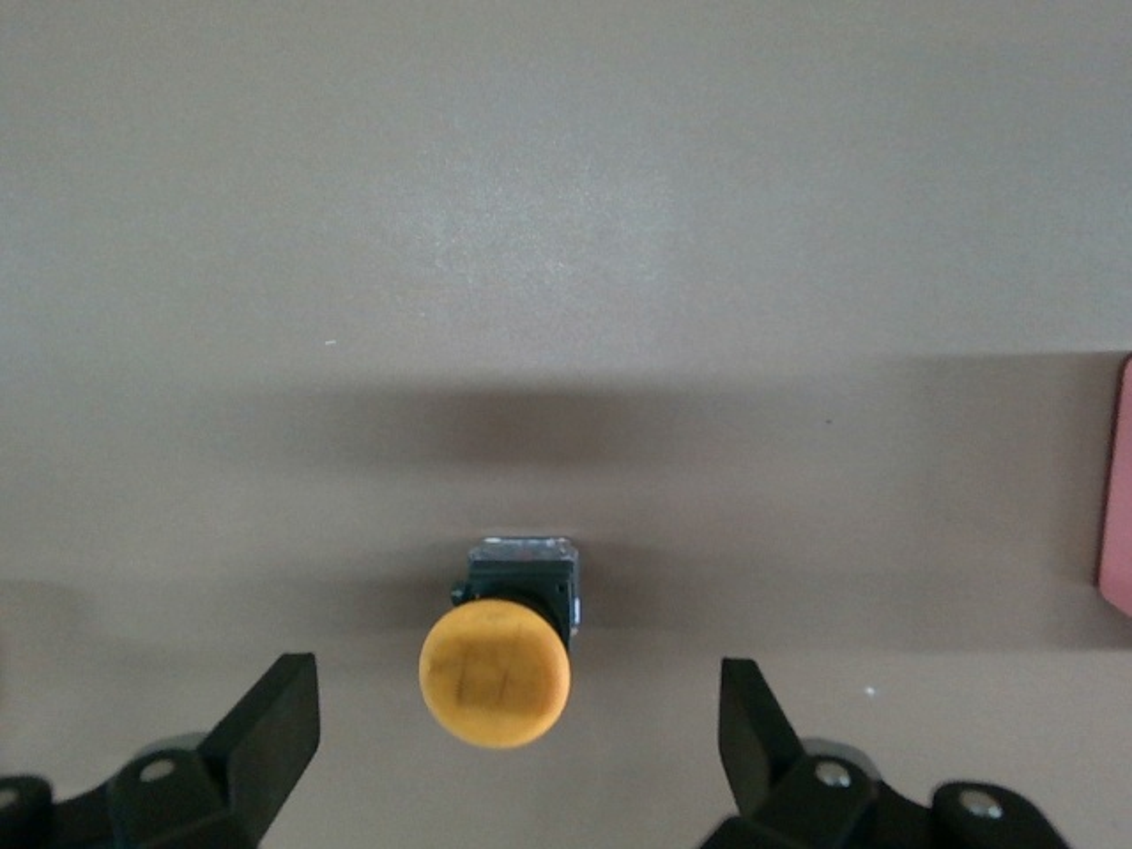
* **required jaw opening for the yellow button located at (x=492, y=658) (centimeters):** 3.8
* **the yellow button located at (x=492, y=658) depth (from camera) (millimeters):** 172
